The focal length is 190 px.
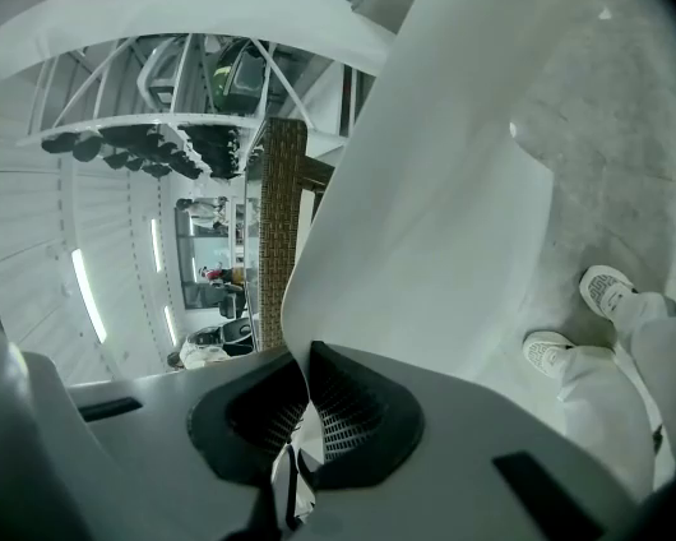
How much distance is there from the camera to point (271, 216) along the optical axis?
225 mm

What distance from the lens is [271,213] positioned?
0.733ft

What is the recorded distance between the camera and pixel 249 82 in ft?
1.395

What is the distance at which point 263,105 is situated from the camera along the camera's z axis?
19.72 inches

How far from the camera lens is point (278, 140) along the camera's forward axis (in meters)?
0.193

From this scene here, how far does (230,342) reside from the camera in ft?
7.493

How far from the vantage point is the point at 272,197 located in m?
0.216

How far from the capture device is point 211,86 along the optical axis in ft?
1.243

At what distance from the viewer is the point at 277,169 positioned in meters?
0.206
